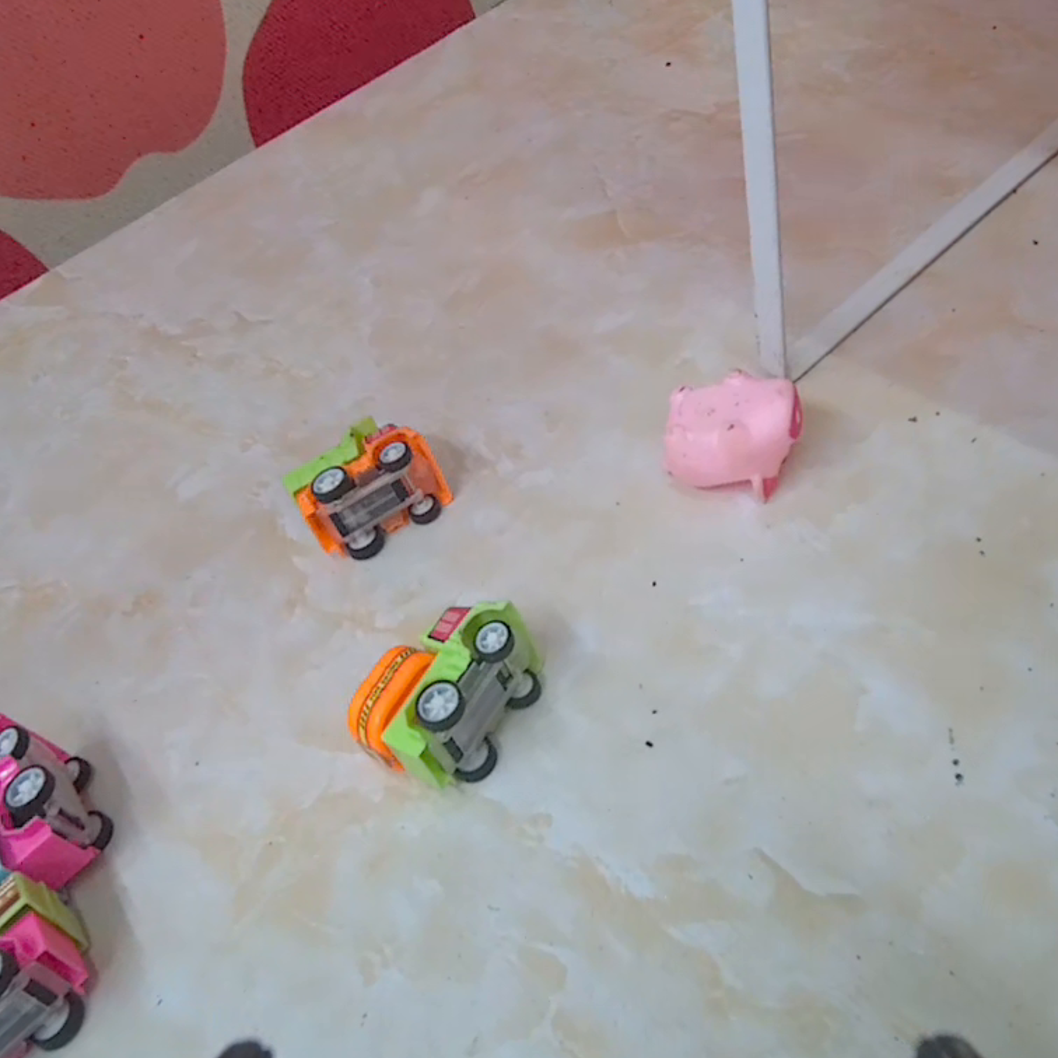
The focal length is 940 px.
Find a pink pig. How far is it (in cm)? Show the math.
Location: (731, 437)
Edge pixels: (669, 419), (796, 442)
Size in the image = √((796 − 669)² + (442 − 419)²) = 129 px
Physical size ≈ 4.0 cm
Depth = focal length × physical size ÷ size in the image = 940 × 4.0 ÷ 129 = 29.1 cm
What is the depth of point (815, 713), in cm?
25.1
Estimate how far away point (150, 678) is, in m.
0.32
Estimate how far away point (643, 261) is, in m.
0.40
